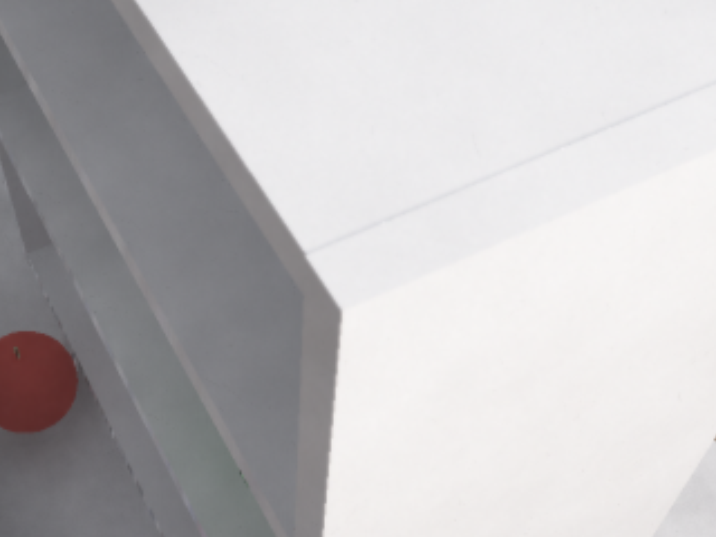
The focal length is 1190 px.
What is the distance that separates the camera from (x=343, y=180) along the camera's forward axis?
0.26 m

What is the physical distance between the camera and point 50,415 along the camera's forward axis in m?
0.71

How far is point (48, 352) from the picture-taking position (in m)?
0.71

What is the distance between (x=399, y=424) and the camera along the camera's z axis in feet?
0.96
